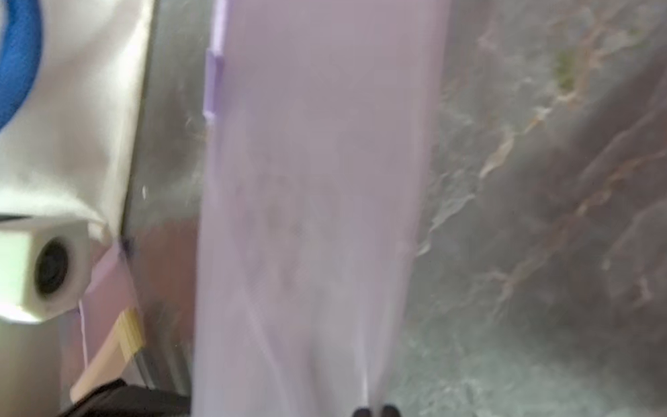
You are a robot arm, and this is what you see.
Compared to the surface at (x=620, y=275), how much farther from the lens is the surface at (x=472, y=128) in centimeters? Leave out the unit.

2.1

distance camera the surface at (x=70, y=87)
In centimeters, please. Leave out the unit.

24.8

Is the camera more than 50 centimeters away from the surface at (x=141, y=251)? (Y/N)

N

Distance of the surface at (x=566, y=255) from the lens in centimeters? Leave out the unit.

9.7

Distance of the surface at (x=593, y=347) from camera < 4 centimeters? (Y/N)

N

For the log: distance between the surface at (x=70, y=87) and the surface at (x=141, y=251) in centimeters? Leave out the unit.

10.7

